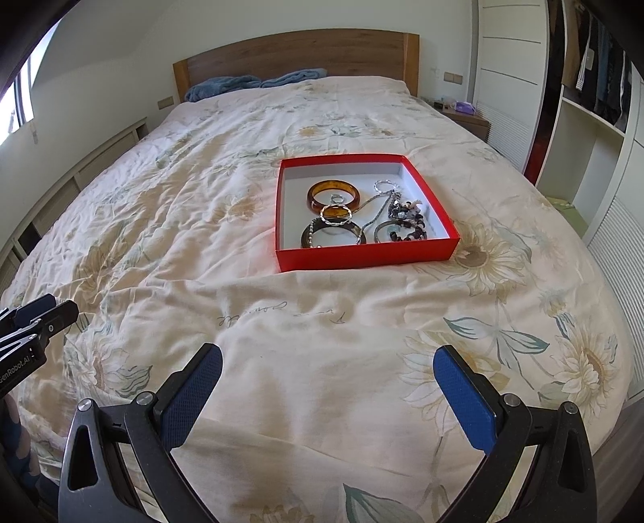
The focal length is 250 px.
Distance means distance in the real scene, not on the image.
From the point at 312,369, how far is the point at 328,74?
1.887 meters

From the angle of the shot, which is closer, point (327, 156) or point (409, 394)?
point (409, 394)

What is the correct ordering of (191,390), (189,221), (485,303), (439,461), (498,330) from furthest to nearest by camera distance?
(189,221), (485,303), (498,330), (439,461), (191,390)

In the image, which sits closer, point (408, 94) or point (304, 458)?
point (304, 458)

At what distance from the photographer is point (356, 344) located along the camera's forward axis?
0.196 m

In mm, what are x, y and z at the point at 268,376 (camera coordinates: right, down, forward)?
(-47, 81, 182)

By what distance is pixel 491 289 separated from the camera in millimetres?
229

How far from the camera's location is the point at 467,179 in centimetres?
36.9

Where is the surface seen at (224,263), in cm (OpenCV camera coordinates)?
(-12.6, -1.3, 28.6)

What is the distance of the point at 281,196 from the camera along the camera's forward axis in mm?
329

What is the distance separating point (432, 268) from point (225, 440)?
0.260 meters

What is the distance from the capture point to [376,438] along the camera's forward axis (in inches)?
5.64

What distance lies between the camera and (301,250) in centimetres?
24.2

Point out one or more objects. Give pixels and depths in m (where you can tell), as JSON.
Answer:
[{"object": "beaded bracelet", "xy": [407, 225]}, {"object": "twisted silver ring", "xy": [336, 213]}, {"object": "silver chain", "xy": [385, 210]}, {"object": "red tray", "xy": [366, 254], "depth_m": 0.252}, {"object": "dark bangle", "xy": [333, 238]}]

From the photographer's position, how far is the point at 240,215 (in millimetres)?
344

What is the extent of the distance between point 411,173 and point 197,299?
34.7 cm

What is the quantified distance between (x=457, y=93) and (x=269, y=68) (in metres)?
1.489

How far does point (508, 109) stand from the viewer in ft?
3.337
